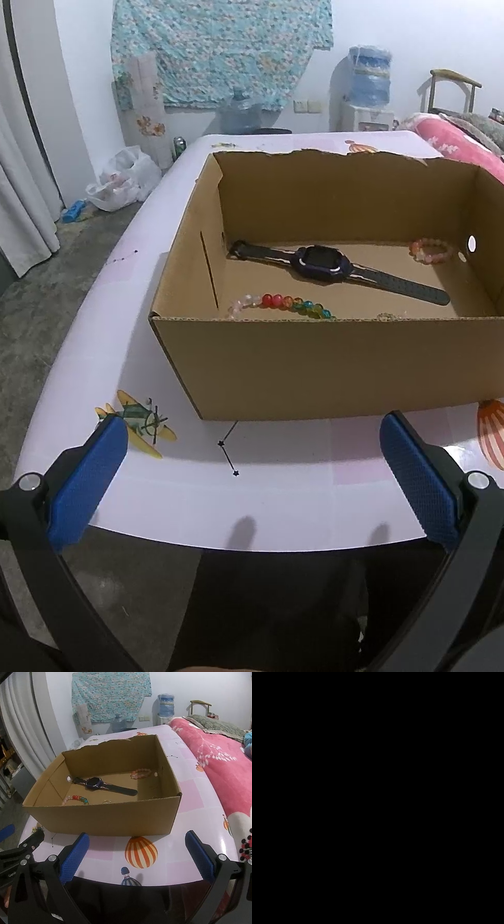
Question: How far off is the open cardboard box near (102, 815) from whoever took this picture?
Answer: 16.7 centimetres.

Question: Quick one: the dark smartwatch near (94, 784) nearer the lens than the surface at (181, 817)?
Answer: Nope.

Question: Checking: how far is the surface at (200, 790) from my camera right now?
Answer: Depth: 24.6 centimetres.

Question: Estimate the true distance between the dark smartwatch near (94, 784) and the surface at (87, 800).
Answer: Looks like 5.0 centimetres.

Question: The surface at (89, 724) and the surface at (197, 875): which is further from the camera?
Answer: I think the surface at (89, 724).

Question: Tell me the distance from the camera to the surface at (142, 874).
Answer: Somewhere near 17.2 centimetres.

Question: Can you measure the surface at (148, 883) to the open cardboard box near (102, 815)?
Answer: About 13.6 centimetres apart.

Question: Need to know the nearer one: the surface at (87, 800) or the surface at (148, 883).
Answer: Should be the surface at (148, 883).

